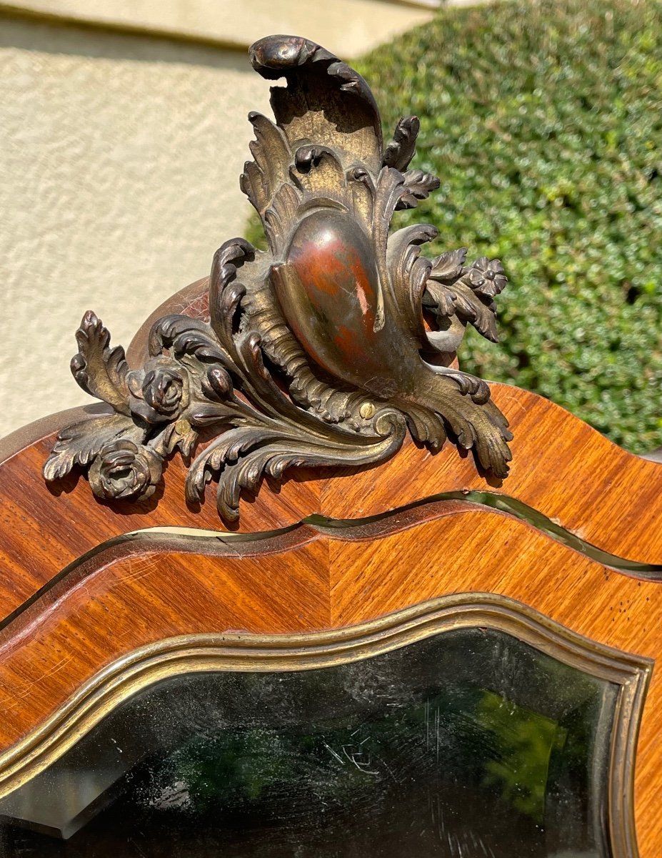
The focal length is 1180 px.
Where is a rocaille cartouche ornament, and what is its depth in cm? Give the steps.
Pixel: (302, 317)
Edges: (144, 496), (415, 119)
Size in pixels = sqrt((415 - 144)**2 + (496 - 119)**2) = 464 px
Actual size ~ 20.5 cm
Depth = focal length * actual size / size in pixels = 1180 * 20.5 / 464 = 52.1 cm
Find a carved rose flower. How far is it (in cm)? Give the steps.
Pixel: (124, 471)
Edges: (88, 476), (161, 465)
Size in pixels = sqrt((161 - 88)**2 + (476 - 465)**2) = 74 px
Actual size ~ 3.1 cm
Depth = focal length * actual size / size in pixels = 1180 * 3.1 / 74 = 49.4 cm
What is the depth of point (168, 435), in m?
0.51
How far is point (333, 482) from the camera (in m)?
0.56
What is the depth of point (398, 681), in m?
0.58
